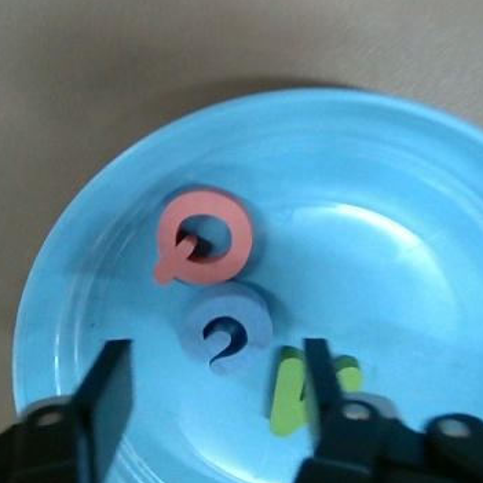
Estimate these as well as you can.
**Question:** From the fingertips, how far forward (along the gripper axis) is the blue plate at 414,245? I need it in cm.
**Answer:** about 2.0 cm

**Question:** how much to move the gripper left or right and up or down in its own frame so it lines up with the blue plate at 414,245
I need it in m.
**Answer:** right: 0.067 m, then up: 0.032 m

